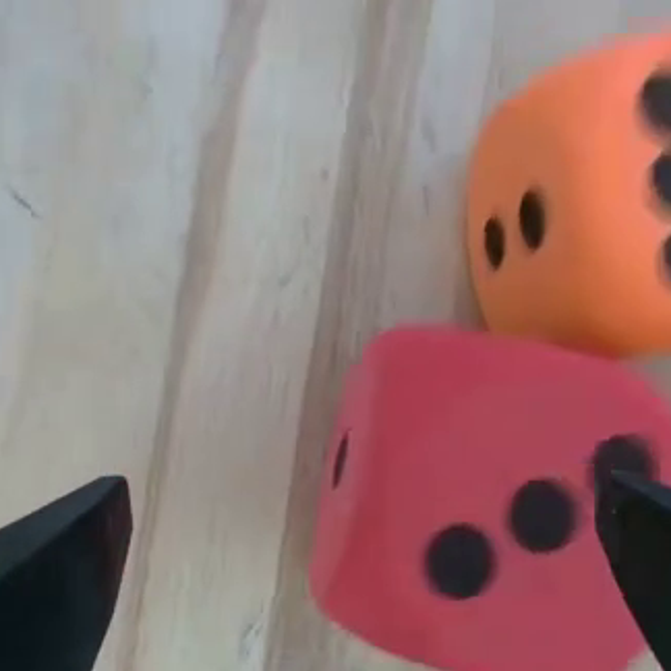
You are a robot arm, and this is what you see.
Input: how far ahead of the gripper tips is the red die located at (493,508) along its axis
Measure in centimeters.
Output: I'd say 3.7 cm.
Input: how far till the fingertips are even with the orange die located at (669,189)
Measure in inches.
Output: Around 2.8 in forward.
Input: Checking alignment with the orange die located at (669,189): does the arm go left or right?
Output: I'm going with right.
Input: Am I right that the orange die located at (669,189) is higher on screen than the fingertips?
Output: Yes.
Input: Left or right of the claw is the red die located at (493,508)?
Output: Right, no doubt.
